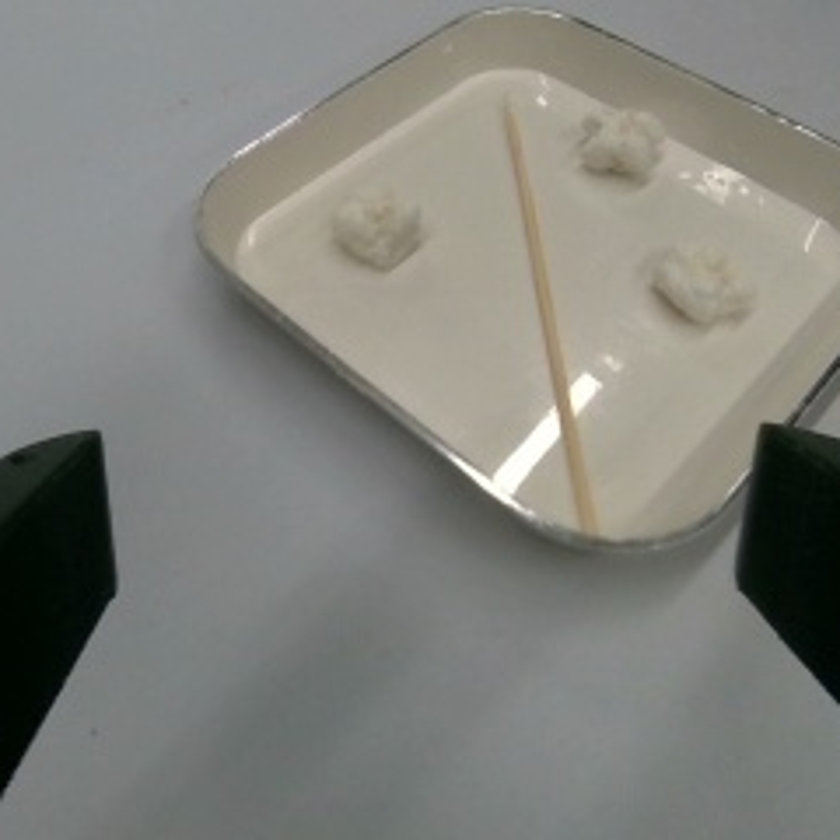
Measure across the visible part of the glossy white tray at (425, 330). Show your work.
Physical size ≈ 15.1 cm
Edge pixels: (369, 78), (796, 419)
Apparent size = √((796 - 369)² + (419 - 78)²) = 546 px
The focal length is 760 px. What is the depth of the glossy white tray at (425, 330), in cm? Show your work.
Depth = focal length × physical size / apparent size = 760 × 15.1 / 546 = 21.0 cm
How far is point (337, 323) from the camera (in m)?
0.197
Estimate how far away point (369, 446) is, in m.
0.180
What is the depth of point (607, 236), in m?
0.213
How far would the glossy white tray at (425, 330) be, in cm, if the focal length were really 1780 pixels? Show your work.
Depth = focal length × physical size / apparent size = 1780 × 15.1 / 546 = 49.2 cm
